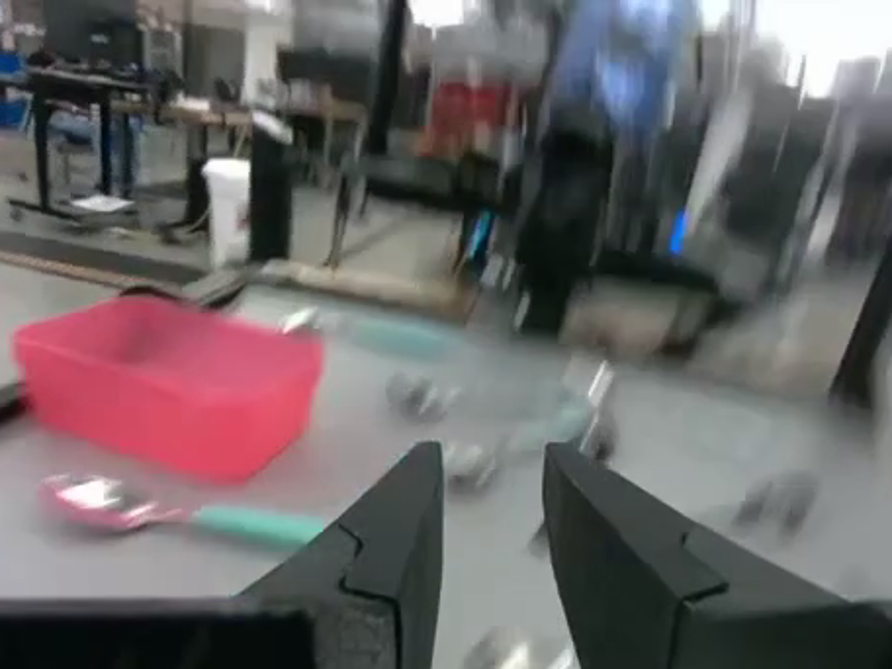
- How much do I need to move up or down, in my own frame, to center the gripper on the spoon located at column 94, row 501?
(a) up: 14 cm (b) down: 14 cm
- b
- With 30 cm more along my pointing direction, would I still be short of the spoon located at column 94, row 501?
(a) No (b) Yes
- a
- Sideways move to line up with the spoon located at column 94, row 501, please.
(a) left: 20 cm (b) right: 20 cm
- a
